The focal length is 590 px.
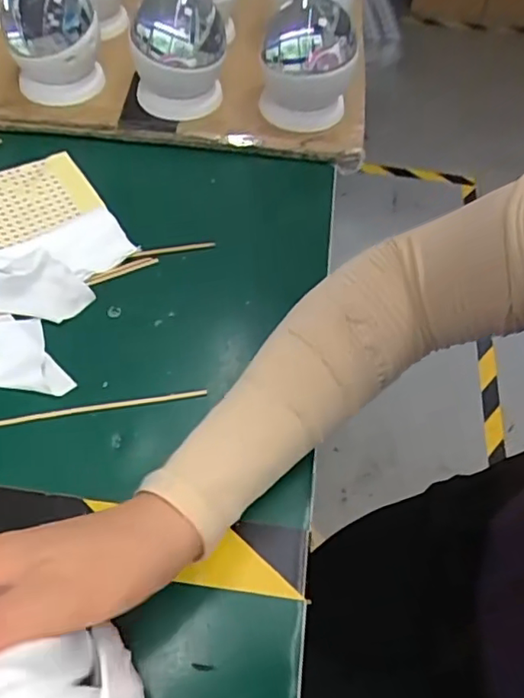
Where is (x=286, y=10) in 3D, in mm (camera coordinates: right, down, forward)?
(18, -263, 499)

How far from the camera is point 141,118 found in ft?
1.711

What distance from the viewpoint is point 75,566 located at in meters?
0.215

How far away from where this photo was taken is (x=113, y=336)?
39.2 centimetres

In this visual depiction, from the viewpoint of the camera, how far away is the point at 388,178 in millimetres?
1824

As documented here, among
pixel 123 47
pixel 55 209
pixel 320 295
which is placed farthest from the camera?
pixel 123 47

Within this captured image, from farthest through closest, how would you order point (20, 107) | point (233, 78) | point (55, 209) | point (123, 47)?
point (233, 78) → point (123, 47) → point (20, 107) → point (55, 209)

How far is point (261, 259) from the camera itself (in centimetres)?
56.8

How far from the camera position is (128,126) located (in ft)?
1.679

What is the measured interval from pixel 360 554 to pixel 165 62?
0.425 metres

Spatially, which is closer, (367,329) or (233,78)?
(367,329)

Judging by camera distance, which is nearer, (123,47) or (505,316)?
(505,316)

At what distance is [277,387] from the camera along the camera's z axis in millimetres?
301

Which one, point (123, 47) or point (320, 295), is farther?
point (123, 47)

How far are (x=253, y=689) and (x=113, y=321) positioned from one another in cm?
24.5

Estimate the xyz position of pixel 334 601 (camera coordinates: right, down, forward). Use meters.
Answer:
(0.062, 0.214, 0.484)

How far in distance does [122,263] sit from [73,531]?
240mm

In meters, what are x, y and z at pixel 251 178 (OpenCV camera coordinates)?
(-0.010, -0.142, 0.516)

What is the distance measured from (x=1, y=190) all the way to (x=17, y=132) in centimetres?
8.0

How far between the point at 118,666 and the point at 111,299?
248 mm

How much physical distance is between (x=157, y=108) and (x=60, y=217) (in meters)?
0.142

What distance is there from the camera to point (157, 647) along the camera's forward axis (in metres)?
0.273

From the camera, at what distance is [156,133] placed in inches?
20.31
